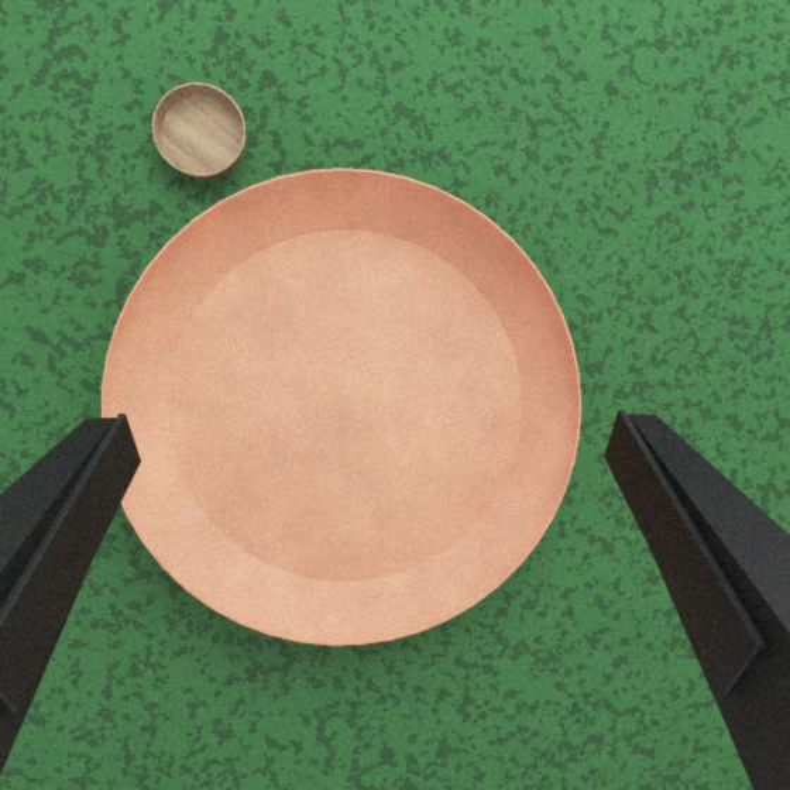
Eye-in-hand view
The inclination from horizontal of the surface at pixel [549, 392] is 39°.
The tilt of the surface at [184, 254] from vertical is 43°.
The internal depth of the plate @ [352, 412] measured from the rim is 2.6 centimeters.
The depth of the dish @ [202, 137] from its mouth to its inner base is 1.0 centimeters.
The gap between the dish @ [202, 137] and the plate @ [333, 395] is 2.8 centimeters.
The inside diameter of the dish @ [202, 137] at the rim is 5.1 centimeters.
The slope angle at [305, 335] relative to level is 0°.
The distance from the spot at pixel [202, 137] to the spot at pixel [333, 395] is 17.3 centimeters.
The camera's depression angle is 83°.
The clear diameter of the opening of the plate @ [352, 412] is 27.5 centimeters.
